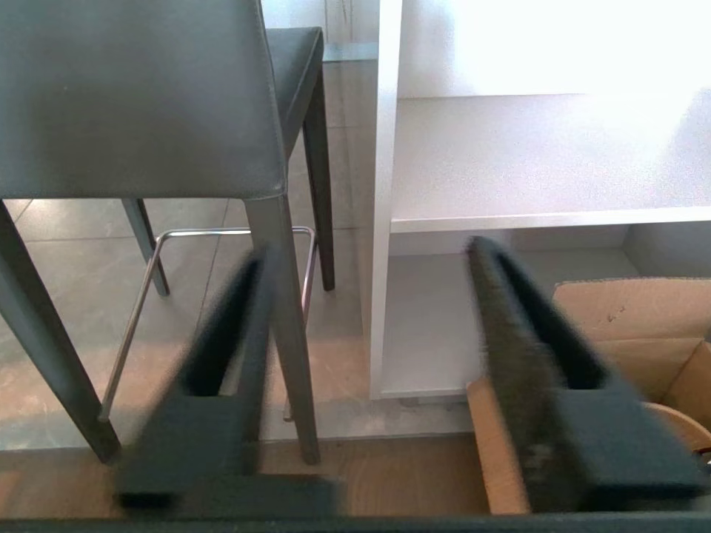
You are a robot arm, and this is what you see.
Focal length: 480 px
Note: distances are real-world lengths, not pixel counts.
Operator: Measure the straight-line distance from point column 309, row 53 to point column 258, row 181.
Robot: 310 mm
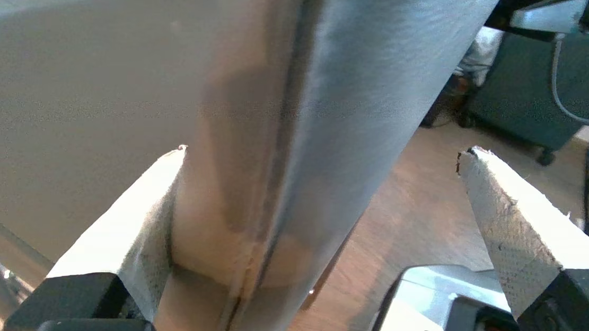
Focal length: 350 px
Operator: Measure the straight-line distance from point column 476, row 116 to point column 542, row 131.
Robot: 252 mm
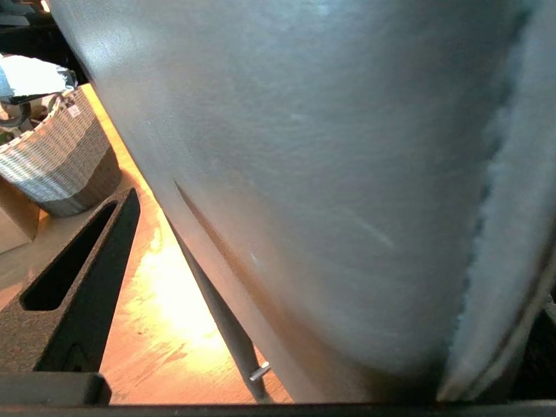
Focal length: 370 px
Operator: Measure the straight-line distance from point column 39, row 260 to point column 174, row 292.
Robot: 566 mm
